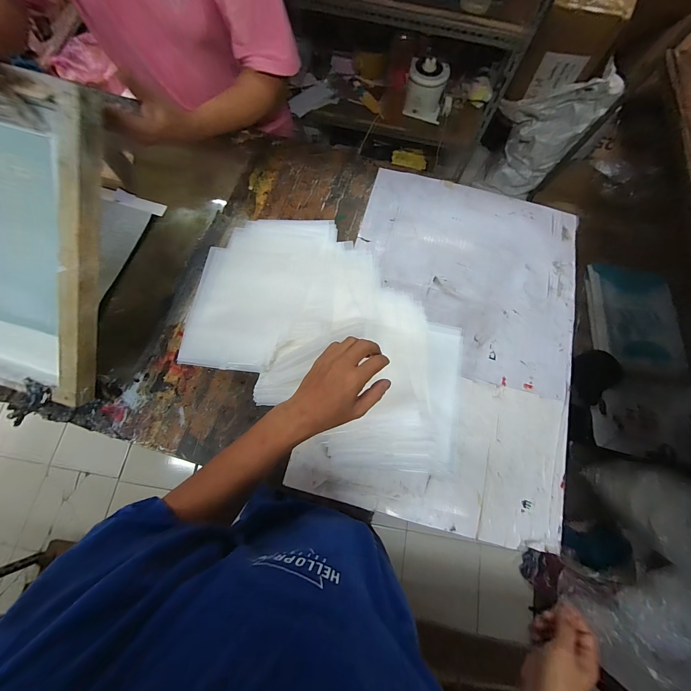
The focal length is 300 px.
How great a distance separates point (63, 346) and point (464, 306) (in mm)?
701

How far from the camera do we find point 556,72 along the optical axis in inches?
46.97

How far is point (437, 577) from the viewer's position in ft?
4.012

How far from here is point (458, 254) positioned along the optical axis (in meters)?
0.634

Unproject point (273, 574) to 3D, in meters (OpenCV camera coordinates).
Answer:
(-0.067, 0.212, 0.276)

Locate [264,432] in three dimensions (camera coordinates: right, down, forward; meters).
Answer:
(-0.095, 0.103, 0.349)

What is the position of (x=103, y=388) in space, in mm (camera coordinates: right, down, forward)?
(-448, 79, 550)

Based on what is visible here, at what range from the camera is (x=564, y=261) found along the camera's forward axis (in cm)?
63.3

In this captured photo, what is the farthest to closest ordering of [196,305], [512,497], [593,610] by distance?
[593,610] → [196,305] → [512,497]

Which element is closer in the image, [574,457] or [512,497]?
[512,497]

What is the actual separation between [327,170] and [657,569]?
5.436 ft

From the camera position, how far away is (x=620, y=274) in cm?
144.9

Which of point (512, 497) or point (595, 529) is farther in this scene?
point (595, 529)

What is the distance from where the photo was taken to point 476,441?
0.524m

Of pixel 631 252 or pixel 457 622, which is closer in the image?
pixel 457 622

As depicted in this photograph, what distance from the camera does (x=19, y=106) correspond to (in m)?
0.394

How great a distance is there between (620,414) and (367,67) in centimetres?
194.7

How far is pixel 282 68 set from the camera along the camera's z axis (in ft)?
1.939

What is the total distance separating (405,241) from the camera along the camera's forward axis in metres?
0.641

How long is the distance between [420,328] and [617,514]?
129.7 cm

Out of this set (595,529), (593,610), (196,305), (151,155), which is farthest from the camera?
(595,529)

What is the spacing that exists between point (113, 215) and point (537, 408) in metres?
0.959

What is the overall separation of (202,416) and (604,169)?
208.4cm
